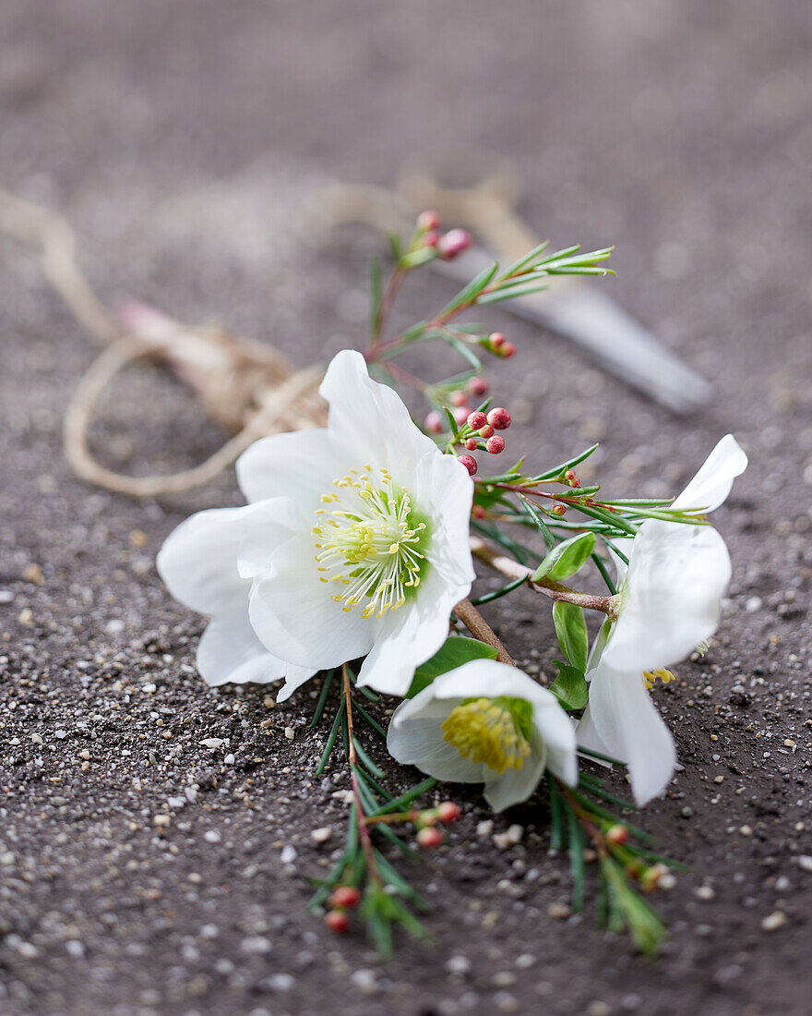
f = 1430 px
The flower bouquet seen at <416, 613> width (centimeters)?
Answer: 14.0 cm
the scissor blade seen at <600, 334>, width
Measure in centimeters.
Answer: 1.6 cm
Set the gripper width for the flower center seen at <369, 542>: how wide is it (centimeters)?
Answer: 2.9 cm
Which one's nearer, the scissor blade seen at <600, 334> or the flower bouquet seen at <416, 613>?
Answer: the flower bouquet
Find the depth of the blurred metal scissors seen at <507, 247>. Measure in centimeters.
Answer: 46.1 cm
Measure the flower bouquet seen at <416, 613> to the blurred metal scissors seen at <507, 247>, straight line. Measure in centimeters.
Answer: 22.0 cm
